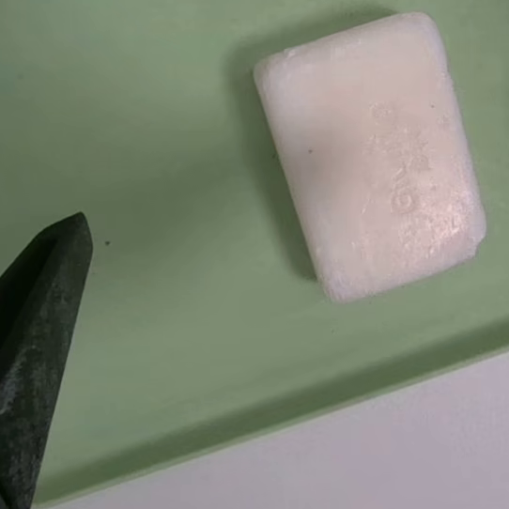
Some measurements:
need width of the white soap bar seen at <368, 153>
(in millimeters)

59mm.

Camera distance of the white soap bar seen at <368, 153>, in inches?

7.6in.

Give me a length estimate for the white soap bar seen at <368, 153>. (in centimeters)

8.4cm.

